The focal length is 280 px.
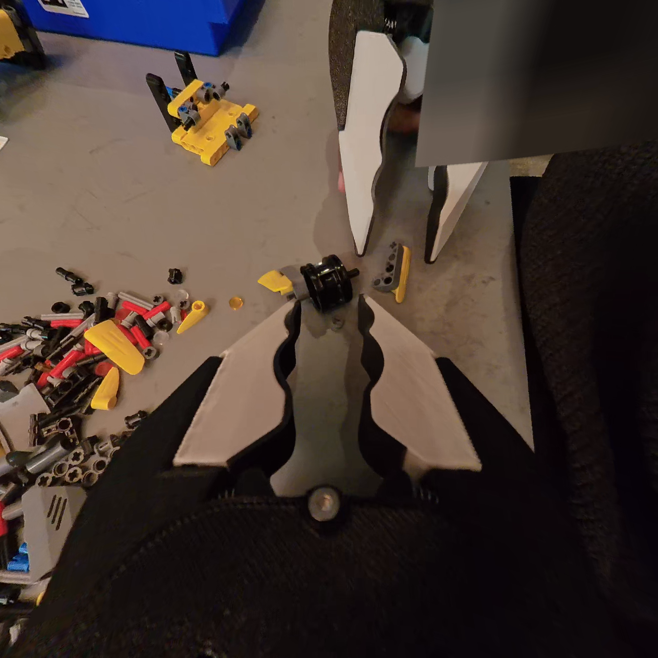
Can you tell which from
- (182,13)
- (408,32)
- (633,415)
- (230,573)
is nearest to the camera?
(230,573)

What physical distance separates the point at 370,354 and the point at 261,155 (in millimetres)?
201

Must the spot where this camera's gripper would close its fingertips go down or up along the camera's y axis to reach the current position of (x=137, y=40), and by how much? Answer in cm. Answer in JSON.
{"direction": "up", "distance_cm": 25.4}

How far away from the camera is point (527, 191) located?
0.226 m

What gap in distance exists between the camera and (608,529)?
0.404 feet

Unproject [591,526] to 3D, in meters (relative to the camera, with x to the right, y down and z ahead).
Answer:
(0.120, 0.090, 0.126)

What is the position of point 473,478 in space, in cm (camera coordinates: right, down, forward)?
(3.2, 3.3, 6.0)

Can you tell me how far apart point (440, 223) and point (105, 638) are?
0.180 m

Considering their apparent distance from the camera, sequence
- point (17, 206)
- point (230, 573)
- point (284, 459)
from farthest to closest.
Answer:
point (17, 206), point (284, 459), point (230, 573)

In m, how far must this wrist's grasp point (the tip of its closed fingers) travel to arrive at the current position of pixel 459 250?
0.111

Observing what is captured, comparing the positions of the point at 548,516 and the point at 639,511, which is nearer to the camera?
the point at 548,516

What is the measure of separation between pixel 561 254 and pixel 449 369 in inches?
4.80

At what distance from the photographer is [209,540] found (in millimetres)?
47

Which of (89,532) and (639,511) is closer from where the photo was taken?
(89,532)

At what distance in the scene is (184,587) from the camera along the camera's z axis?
4.2 centimetres

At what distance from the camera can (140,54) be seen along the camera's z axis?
257mm

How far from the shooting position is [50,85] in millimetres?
236

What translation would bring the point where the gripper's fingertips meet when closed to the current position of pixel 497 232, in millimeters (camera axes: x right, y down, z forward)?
(125, -57, 52)

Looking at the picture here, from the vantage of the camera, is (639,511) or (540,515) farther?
(639,511)

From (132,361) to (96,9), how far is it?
32.1cm

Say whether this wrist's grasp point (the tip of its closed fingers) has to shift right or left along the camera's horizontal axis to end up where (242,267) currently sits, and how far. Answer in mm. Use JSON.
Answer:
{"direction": "left", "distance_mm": 58}

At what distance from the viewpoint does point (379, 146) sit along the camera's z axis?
144 mm

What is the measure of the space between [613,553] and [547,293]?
12.4 cm

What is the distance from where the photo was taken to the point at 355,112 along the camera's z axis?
5.51 inches

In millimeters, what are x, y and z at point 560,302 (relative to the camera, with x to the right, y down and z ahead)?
(124, -14, 147)

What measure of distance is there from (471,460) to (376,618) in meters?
0.038

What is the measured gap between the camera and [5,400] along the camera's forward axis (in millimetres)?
141
